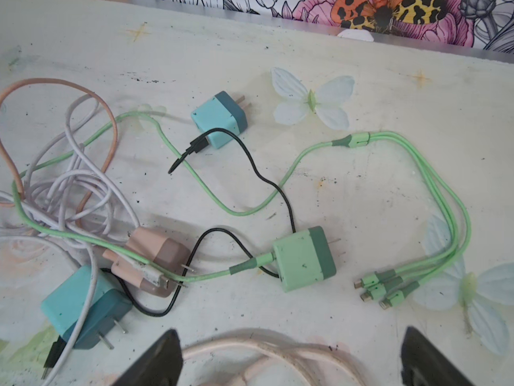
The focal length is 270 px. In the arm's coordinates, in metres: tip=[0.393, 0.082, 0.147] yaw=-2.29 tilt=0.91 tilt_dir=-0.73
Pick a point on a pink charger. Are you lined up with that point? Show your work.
Pink charger: pixel (156, 256)
Where the gripper would land if lowered vertically: (286, 332)
Offset right in the image ≈ -0.103 m
Offset up in the image ≈ 0.053 m
Image right, in the arm's axes = (cos(yaw), sin(yaw)) = (cos(-2.29), sin(-2.29)) = (-0.659, -0.752)
Image up, in the arm's axes = (-sin(yaw), cos(yaw)) = (0.752, -0.659)
Move = offset right · image right + offset up · image up = -0.103 · (-0.659, -0.752) + 0.053 · (0.752, -0.659) = (0.108, 0.043) m
Target = tip + move = (0.393, 0.082) + (0.108, 0.043) = (0.501, 0.125) m
Distance to move = √(0.108² + 0.043²) = 0.116 m
Lined up (within 0.02 m)? 0.116 ≥ 0.02, so no
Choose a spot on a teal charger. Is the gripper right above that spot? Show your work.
Teal charger: pixel (77, 305)
Where the gripper would land if lowered vertically: (286, 332)
Offset right in the image ≈ -0.156 m
Offset up in the image ≈ 0.019 m
Image right, in the arm's axes = (cos(yaw), sin(yaw)) = (cos(-2.29), sin(-2.29)) = (-0.659, -0.752)
Image up, in the arm's axes = (-sin(yaw), cos(yaw)) = (0.752, -0.659)
Move = offset right · image right + offset up · image up = -0.156 · (-0.659, -0.752) + 0.019 · (0.752, -0.659) = (0.117, 0.105) m
Target = tip + move = (0.393, 0.082) + (0.117, 0.105) = (0.510, 0.187) m
Distance to move = √(0.117² + 0.105²) = 0.157 m
Lined up (within 0.02 m)? 0.157 ≥ 0.02, so no
